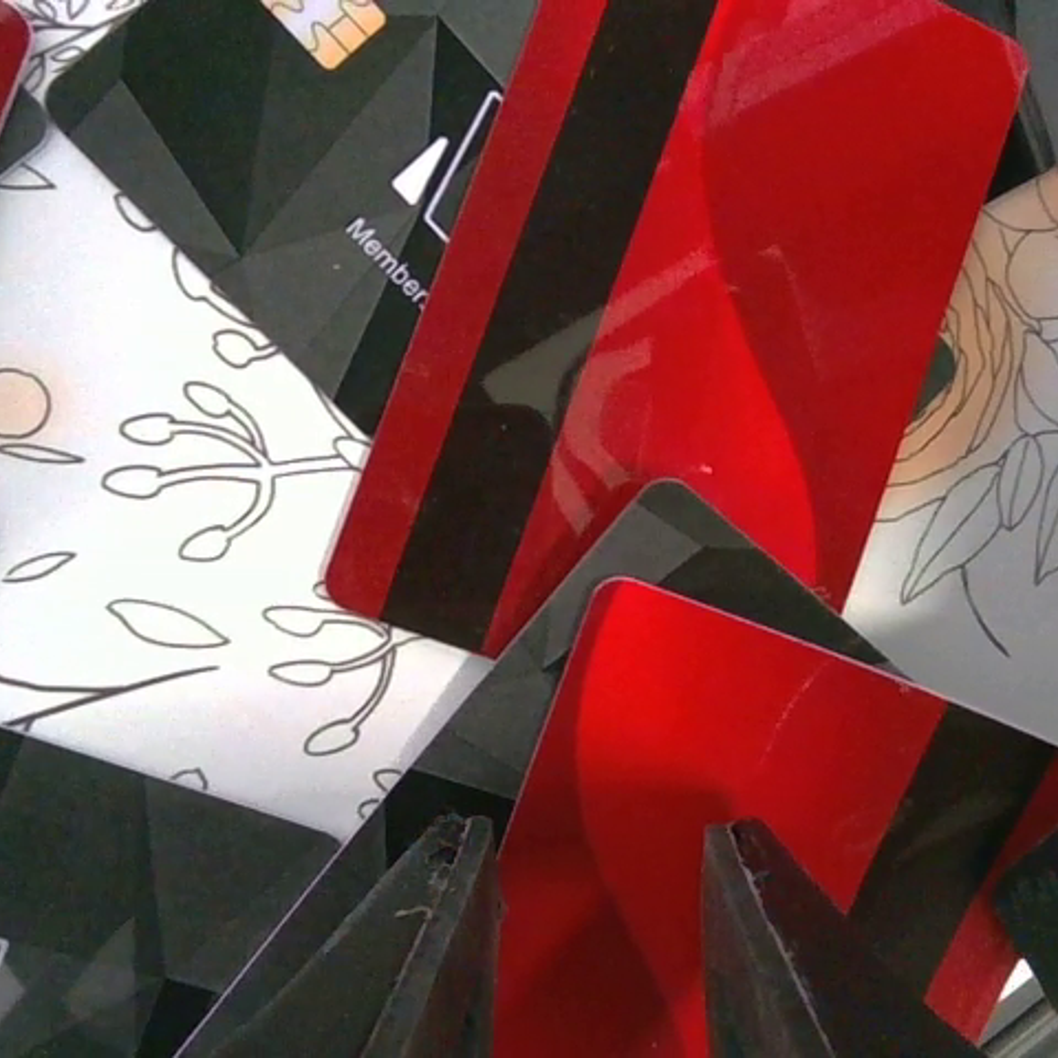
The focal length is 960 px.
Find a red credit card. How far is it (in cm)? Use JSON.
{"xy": [735, 177], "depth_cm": 10.3}
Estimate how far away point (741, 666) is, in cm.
9.6
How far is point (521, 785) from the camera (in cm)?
9.8
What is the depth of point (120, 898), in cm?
9.3
